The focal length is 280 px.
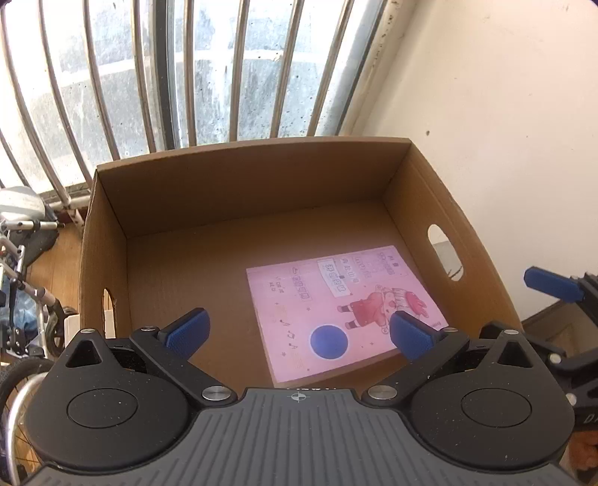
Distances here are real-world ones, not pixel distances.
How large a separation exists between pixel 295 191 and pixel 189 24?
50.7 cm

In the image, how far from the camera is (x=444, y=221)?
0.959 feet

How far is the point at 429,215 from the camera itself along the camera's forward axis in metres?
0.313

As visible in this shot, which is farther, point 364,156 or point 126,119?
point 126,119

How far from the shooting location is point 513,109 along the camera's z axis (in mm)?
365

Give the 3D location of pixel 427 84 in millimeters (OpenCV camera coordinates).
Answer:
(328, -426, 572)

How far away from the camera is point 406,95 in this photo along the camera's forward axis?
659 millimetres

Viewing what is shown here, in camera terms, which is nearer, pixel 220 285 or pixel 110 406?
pixel 110 406

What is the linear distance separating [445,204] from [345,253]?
0.447 ft

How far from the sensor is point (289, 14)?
18.75 inches

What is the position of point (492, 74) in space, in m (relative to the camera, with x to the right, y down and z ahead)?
(0.392, -0.358, 0.382)

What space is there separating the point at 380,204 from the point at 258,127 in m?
0.545

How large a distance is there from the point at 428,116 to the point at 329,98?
0.317 meters

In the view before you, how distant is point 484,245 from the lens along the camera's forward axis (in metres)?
0.522

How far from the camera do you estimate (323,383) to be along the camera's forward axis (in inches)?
10.43

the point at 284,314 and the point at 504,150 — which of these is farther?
the point at 504,150

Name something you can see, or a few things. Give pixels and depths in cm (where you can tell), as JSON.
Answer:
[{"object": "pink booklet", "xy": [336, 310]}, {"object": "brown cardboard box", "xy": [239, 187], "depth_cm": 30.2}]

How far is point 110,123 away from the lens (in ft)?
1.863
